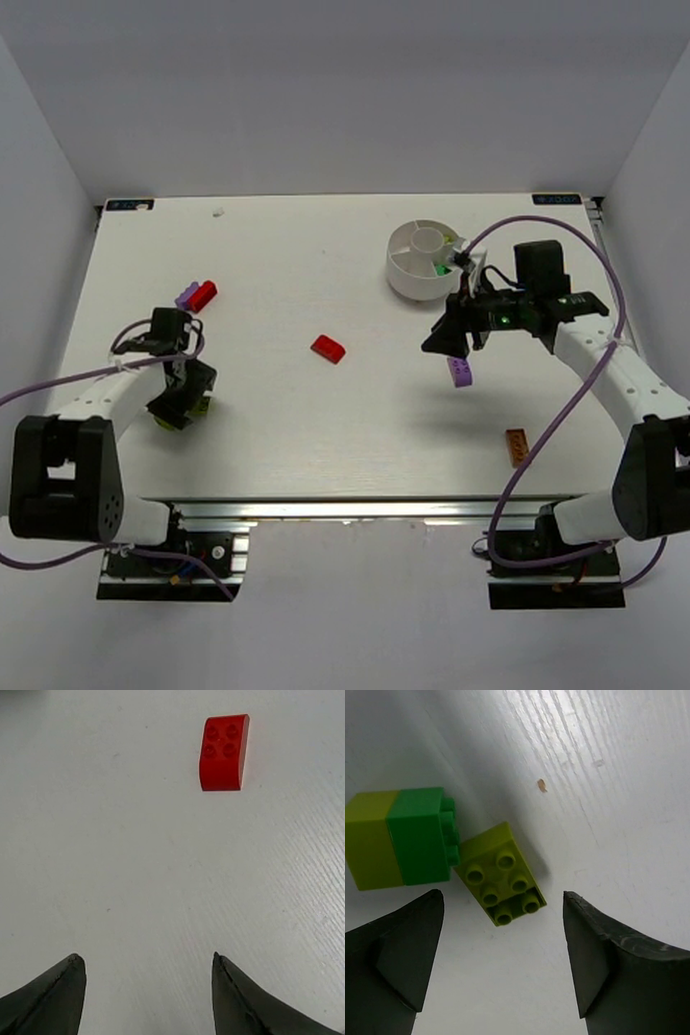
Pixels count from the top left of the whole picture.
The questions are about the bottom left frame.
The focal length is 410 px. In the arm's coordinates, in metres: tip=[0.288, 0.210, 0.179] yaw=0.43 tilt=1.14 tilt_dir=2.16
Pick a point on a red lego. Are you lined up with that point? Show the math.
Red lego: pixel (224, 753)
Spot straight below the gripper: (231, 988)
Offset right in the image ≈ 0.006 m
Offset up in the image ≈ 0.178 m
Image right, in the arm's axes = (cos(yaw), sin(yaw)) = (cos(0.43), sin(0.43)) = (0.909, 0.417)
Image up, in the arm's axes = (-sin(yaw), cos(yaw)) = (-0.417, 0.909)
Move = offset right × image right + offset up × image up = 0.006 × (0.909, 0.417) + 0.178 × (-0.417, 0.909) = (-0.069, 0.164) m
Target = tip + move = (0.288, 0.210) + (-0.069, 0.164) = (0.219, 0.374) m
Distance to move = √((-0.069)² + 0.164²) = 0.178 m
Lined up (within 0.02 m)? 0.178 ≥ 0.02, so no
